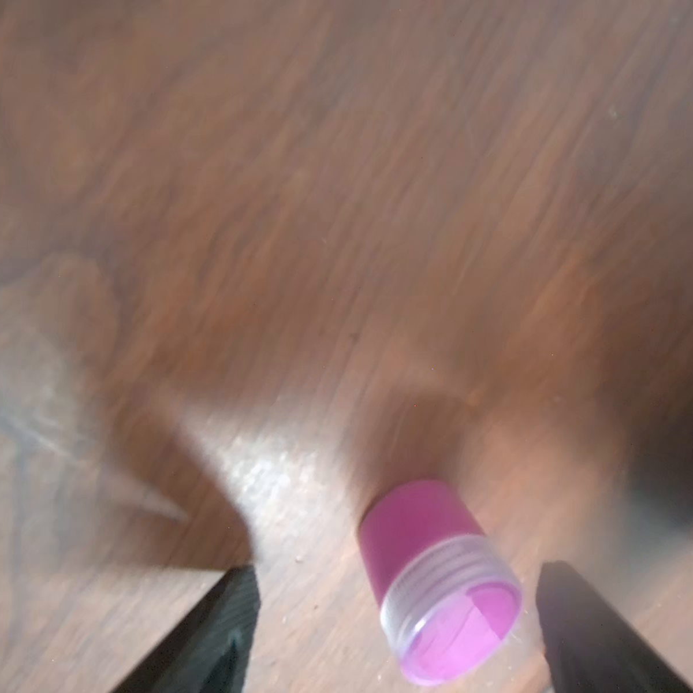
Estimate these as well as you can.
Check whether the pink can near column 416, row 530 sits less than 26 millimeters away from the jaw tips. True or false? True.
